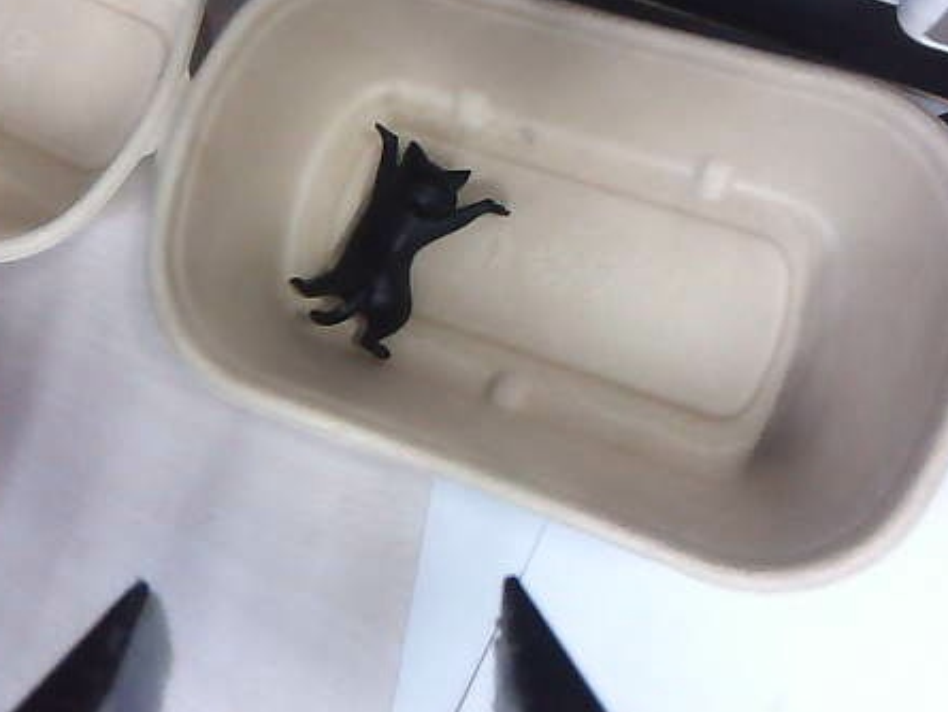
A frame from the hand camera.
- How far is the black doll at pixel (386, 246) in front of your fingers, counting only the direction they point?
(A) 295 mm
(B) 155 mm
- B
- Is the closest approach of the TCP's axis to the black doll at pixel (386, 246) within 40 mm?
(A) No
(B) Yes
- A
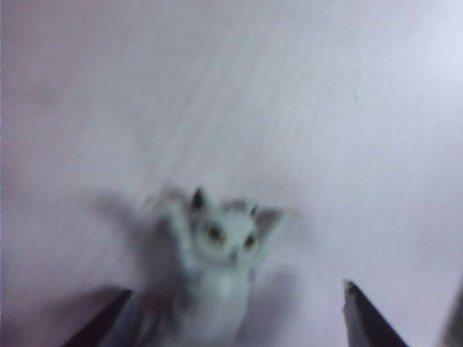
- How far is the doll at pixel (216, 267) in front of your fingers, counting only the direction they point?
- 7 mm
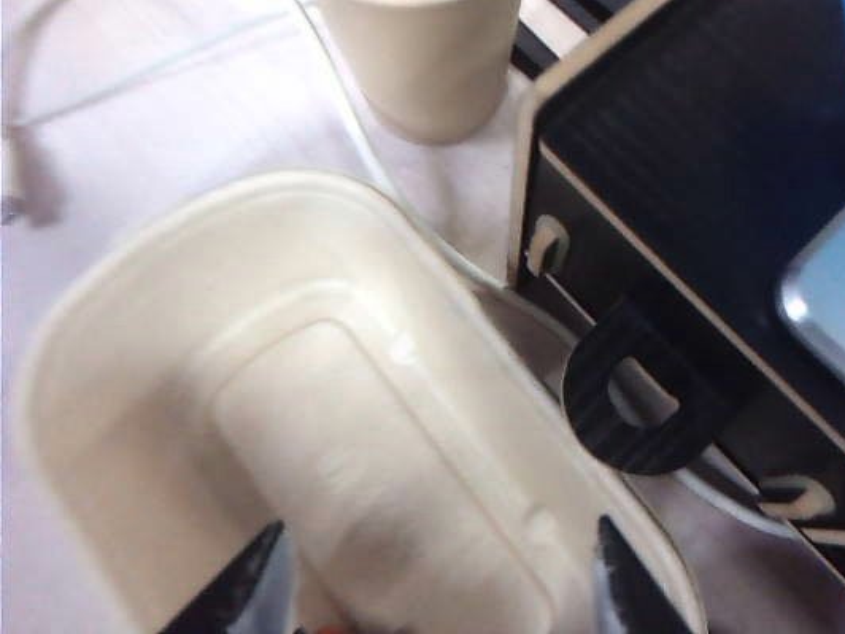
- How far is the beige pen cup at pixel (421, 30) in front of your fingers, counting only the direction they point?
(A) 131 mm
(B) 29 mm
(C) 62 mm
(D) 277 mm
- A
